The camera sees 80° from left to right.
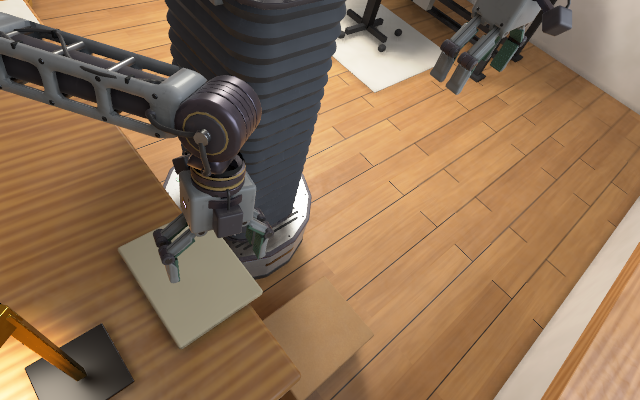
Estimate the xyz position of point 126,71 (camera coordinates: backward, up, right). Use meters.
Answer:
(-0.394, 0.133, -0.201)

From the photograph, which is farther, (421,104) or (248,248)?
(421,104)

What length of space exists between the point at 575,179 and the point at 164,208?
257.4 cm

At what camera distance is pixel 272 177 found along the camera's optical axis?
1.19 metres

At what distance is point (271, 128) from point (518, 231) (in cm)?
167.2

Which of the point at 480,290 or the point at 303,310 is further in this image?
the point at 480,290

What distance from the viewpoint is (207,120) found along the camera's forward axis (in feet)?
1.21

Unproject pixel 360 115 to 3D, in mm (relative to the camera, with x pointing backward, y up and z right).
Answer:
(-2377, 529, 254)

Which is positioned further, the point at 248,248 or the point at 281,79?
the point at 248,248

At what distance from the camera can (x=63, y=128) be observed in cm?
90.1

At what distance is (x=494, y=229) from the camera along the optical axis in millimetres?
2052

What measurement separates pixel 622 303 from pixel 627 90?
9.626ft

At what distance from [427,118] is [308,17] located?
1869mm

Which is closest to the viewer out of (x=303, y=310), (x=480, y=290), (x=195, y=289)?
(x=195, y=289)

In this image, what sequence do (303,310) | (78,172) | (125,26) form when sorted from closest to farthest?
(78,172), (303,310), (125,26)

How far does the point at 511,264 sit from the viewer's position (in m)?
1.94

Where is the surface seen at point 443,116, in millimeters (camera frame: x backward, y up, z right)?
(-2553, 562, 830)

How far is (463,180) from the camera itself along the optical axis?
7.307 feet

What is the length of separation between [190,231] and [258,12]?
45.6cm

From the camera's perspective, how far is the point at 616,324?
1.00 meters

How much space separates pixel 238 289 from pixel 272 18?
1.728 feet

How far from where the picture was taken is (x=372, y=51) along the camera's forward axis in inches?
110.96

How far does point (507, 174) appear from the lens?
234.2 cm
